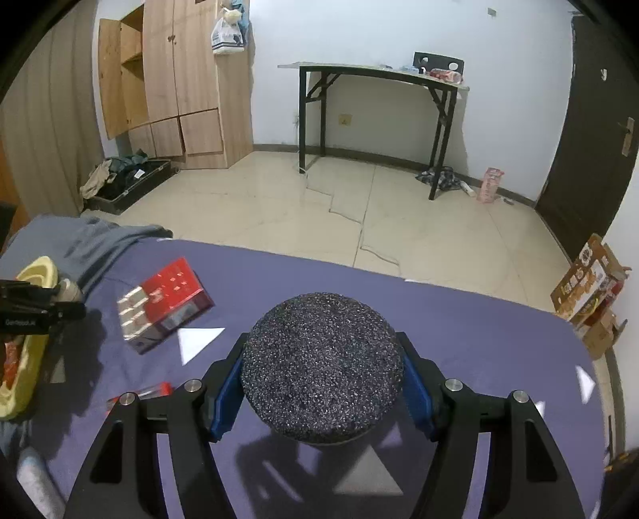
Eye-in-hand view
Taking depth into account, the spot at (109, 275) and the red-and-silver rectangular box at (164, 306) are 150 mm apart.
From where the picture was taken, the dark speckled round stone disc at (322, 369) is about 85 mm away.
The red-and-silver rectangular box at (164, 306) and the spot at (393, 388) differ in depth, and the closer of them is the spot at (393, 388).
